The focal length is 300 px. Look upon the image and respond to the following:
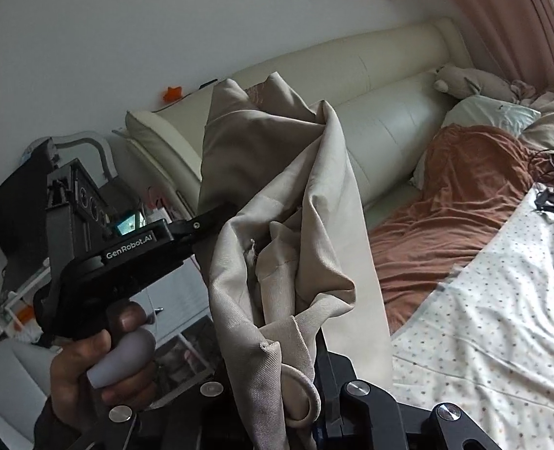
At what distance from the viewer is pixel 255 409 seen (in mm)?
70

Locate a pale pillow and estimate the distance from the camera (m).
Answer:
[486, 114], 0.921 m

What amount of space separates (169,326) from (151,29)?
3.189ft

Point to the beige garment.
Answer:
(291, 222)

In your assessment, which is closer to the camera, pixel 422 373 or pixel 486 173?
pixel 422 373

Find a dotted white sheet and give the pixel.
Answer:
[545, 309]

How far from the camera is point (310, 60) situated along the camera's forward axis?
3.275 feet

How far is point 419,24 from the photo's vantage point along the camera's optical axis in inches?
50.70

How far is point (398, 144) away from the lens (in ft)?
3.580

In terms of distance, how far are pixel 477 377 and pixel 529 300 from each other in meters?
0.217

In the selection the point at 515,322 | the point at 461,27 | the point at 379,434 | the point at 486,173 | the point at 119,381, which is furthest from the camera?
the point at 461,27

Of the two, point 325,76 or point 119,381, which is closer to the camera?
point 119,381

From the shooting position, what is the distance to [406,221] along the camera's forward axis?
89.3 centimetres

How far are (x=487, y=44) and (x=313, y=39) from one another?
3.415ft

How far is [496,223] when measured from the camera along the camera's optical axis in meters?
0.676

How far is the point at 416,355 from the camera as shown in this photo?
1.504ft

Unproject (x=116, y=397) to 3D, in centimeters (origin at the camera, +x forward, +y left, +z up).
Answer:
(16.0, 11.0, -11.3)

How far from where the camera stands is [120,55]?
810mm

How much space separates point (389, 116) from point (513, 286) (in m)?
0.825

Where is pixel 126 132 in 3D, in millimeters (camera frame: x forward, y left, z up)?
(774, 433, 278)
